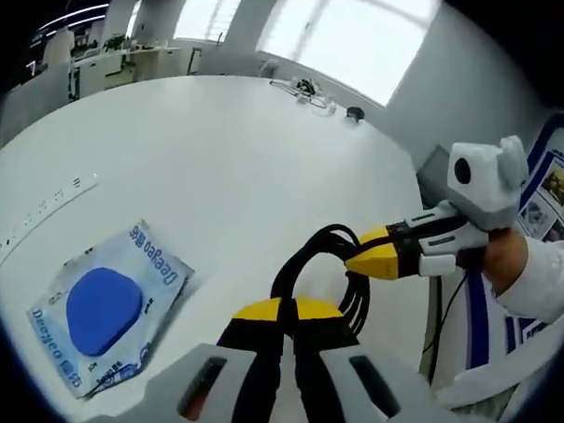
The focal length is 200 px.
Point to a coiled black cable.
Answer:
(314, 254)

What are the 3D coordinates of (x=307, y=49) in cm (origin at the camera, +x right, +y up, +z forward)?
(26.9, 180.8, 164.2)

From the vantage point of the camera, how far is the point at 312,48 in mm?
1605

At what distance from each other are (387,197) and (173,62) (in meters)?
3.301

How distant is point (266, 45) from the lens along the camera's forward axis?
1.804 metres

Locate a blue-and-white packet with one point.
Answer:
(105, 308)

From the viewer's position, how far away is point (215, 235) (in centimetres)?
23.7

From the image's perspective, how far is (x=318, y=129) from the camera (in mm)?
674

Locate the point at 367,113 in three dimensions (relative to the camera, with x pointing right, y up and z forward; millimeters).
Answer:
(853, 990, 1674)

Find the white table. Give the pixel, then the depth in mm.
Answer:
[255,167], 364 mm

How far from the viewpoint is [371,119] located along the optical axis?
5.507ft

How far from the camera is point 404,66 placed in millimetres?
1234

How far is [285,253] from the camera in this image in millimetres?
257

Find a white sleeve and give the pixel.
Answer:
(544, 269)

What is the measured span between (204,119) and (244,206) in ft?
0.987

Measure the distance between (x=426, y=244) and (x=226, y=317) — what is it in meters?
0.197

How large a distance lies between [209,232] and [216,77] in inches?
37.45

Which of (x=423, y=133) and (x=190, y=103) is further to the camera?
(x=423, y=133)

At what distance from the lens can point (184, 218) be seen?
23.4 cm

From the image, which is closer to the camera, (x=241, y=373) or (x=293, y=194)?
(x=241, y=373)

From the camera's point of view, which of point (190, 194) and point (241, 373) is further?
point (190, 194)
